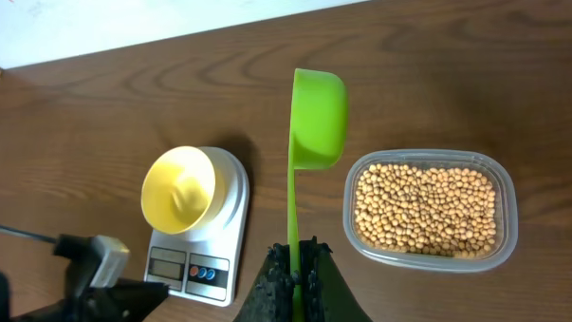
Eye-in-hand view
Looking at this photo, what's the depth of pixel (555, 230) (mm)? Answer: 321 millimeters
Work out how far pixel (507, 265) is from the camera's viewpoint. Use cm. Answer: 32.6 centimeters
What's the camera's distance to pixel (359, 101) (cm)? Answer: 45.1 centimeters
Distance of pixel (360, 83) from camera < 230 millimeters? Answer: No
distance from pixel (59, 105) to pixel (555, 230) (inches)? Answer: 36.7 inches
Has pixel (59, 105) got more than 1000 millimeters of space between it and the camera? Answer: No
